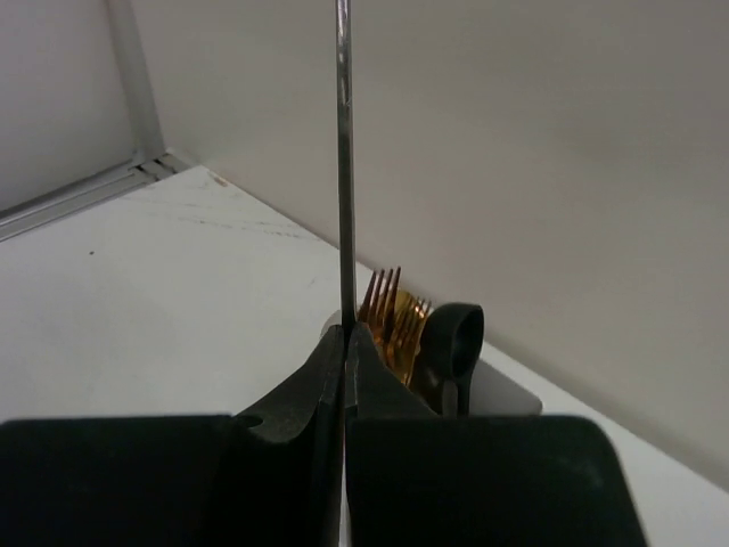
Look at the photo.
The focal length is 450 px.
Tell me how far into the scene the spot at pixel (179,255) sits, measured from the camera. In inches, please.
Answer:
20
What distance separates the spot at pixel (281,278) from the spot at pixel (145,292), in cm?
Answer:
14
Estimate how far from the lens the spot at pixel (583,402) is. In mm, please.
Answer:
447
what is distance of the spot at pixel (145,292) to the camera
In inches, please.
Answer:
19
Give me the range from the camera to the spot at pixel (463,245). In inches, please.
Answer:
17
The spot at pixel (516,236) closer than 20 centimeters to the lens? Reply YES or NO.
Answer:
NO.
